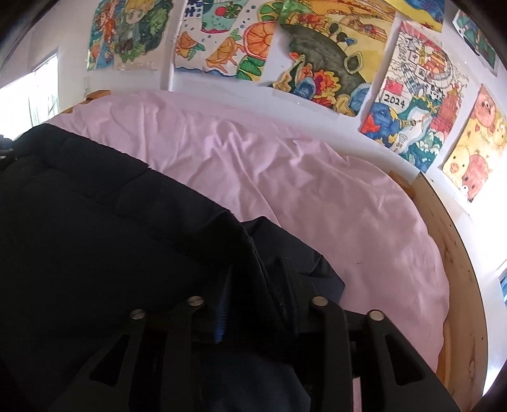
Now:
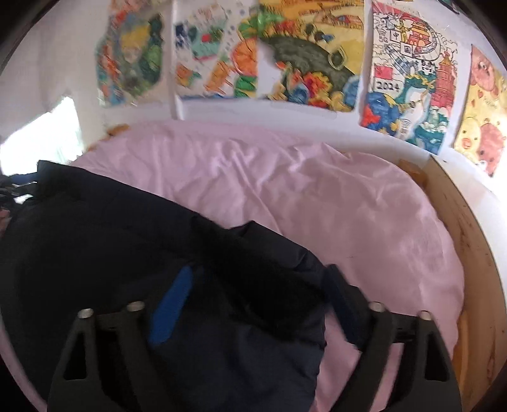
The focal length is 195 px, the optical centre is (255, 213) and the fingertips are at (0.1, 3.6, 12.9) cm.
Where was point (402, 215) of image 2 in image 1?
[401, 226]
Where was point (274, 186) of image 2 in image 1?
[274, 178]
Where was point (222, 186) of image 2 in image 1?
[216, 170]
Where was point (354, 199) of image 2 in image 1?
[357, 204]
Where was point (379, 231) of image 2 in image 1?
[383, 240]
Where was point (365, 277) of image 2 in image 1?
[371, 284]
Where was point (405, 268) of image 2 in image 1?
[407, 278]
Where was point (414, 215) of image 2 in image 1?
[412, 228]
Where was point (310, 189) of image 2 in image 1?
[310, 186]
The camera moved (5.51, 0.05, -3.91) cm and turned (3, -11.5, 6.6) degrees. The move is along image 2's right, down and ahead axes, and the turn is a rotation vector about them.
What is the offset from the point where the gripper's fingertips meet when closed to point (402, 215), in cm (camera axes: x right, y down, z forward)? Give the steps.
In image 1: (401, 226)
Lens distortion: too large to triangulate
Depth by eye: about 22.5 cm
Right of the camera: about 21.5 cm
Down from the camera: about 0.2 cm
From the fingertips = (right, down, depth) - fingertips = (21.5, 0.2, 22.5) - (0.1, 3.6, 12.9) = (21.4, -3.4, 9.6) cm
Between the fingers? no
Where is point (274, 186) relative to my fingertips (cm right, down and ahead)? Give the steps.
In image 1: (274, 178)
Lens distortion: small
With the camera's turn undone = (274, 178) rotated by (-3, 11.5, -6.6) degrees = (311, 183)
Shift in x = 311 - 274 = 37 px
Pixels from centre = 311 - 255 = 56 px
Depth = (focal length * move right - pixels from centre * move ahead) / shift = (195 * 5.51 - 56 * (-3.91)) / 37 = (1074.45 - (-218.96)) / 37 = 1293.41 / 37 = 35.0 cm
Right of the camera: about 3.6 cm
Down from the camera: about -4.9 cm
From the fingertips = (right, down, depth) - fingertips = (3.6, -4.9, 35.0) - (0.1, 3.6, 12.9) = (3.5, -8.5, 22.1) cm
Between the fingers? no
